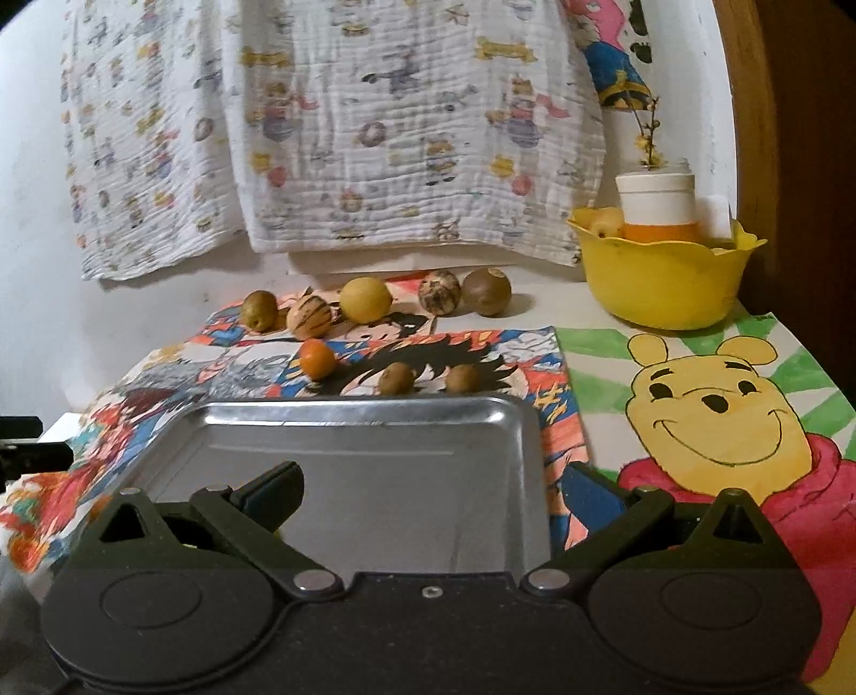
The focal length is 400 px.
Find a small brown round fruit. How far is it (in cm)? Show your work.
Pixel: (486, 288)
Edge pixels: (463, 292), (511, 292)
Apparent size = 511 - 463 = 48 px
True size: about 5.3 cm
Distance = focal length * true size / apparent size = 400 * 5.3 / 48 = 44.2 cm
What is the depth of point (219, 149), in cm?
45.3
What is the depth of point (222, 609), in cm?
4.4
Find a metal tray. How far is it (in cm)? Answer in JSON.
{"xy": [420, 484], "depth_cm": 23.1}
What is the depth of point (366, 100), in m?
0.404
